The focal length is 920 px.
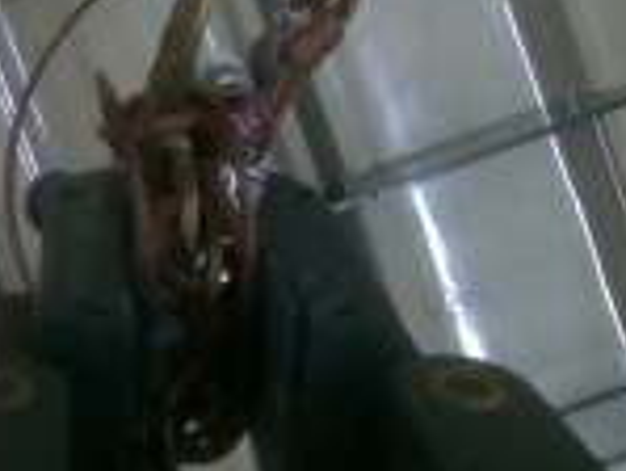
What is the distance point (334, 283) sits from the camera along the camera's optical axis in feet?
0.27

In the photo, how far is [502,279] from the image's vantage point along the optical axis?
200mm

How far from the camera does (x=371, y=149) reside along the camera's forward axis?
19.2 centimetres

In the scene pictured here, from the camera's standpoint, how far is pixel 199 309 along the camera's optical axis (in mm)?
92

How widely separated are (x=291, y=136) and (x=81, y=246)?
10.3 centimetres

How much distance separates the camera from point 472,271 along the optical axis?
0.20 metres

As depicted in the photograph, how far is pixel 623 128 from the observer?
0.20m

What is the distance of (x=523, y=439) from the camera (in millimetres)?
70

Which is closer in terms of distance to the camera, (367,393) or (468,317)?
(367,393)

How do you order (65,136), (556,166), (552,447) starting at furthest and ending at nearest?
1. (556,166)
2. (65,136)
3. (552,447)

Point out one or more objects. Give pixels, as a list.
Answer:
- clear plastic box (506, 98)

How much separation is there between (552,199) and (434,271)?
0.090 ft

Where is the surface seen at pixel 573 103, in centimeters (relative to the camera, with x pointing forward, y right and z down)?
(19.9, 5.0, -2.7)

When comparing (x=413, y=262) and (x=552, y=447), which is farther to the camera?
(x=413, y=262)

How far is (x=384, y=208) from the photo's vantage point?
194mm

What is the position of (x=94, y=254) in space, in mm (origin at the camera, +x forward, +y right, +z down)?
(86, -21, 2)

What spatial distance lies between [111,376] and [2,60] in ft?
0.38

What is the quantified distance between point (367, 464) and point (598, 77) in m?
0.14
